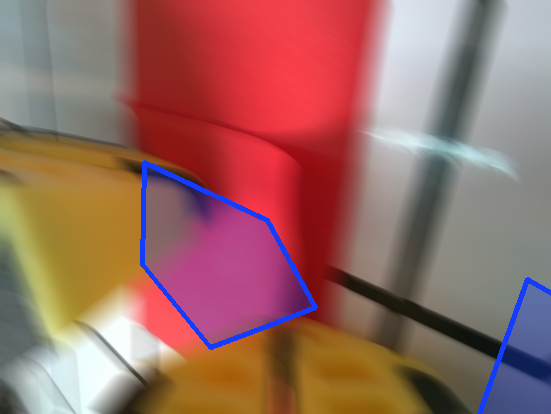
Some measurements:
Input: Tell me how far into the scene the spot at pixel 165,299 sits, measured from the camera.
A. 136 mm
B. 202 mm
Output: A
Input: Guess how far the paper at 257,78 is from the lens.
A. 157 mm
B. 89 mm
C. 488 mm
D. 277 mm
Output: B
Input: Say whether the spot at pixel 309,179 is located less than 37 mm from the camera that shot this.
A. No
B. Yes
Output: A
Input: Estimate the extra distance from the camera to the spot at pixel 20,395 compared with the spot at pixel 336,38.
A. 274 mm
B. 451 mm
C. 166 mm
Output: A
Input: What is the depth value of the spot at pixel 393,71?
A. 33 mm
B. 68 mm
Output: B
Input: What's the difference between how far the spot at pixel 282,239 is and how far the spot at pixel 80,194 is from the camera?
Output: 26 mm.
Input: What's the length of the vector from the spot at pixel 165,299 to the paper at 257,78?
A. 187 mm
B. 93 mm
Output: B
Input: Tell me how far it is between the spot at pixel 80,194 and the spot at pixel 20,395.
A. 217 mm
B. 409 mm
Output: B
